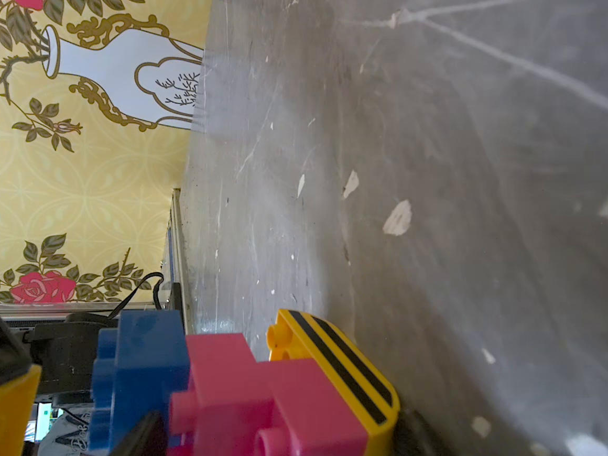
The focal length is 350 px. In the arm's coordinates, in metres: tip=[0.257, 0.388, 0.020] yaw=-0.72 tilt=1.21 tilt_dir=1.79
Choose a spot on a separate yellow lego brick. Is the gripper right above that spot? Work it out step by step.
Separate yellow lego brick: pixel (302, 334)
Where the gripper would land: (340, 418)
Offset right in the image ≈ -0.004 m
Offset up in the image ≈ 0.022 m
Image right, in the arm's axes = (cos(yaw), sin(yaw)) = (cos(-0.72), sin(-0.72)) = (0.752, -0.659)
Image up, in the arm's axes = (-sin(yaw), cos(yaw)) = (0.659, 0.752)
Move = offset right · image right + offset up · image up = -0.004 · (0.752, -0.659) + 0.022 · (0.659, 0.752) = (0.011, 0.019) m
New position = tip + move = (0.257, 0.388) + (0.011, 0.019) = (0.268, 0.407) m
Distance to move = √(0.011² + 0.019²) = 0.022 m
Lined up (within 0.02 m)? 0.022 ≥ 0.02, so no
